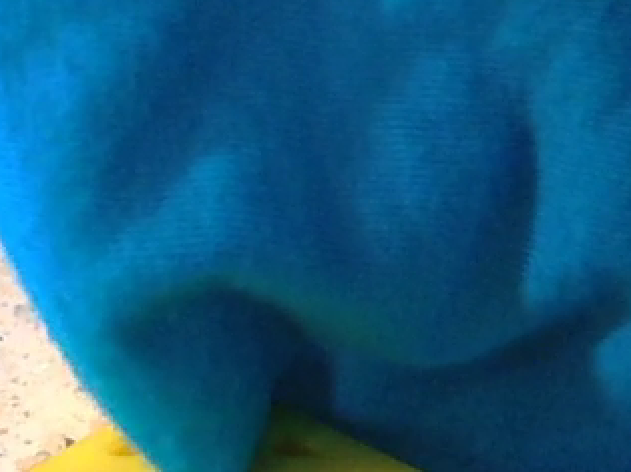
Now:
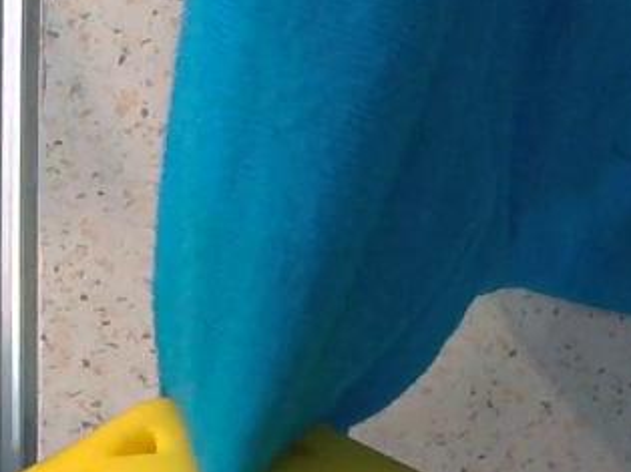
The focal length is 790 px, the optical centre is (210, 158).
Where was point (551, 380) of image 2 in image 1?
out of view
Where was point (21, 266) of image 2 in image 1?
out of view
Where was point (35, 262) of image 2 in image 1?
out of view
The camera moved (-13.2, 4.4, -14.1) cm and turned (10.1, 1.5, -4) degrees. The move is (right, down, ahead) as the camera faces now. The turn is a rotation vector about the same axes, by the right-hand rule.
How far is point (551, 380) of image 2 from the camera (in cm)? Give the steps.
Match in image 1: out of view, so can't triangulate
Depth ~ 24.0 cm
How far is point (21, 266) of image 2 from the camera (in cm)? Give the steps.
Match in image 1: out of view, so can't triangulate
Depth ~ 23.1 cm
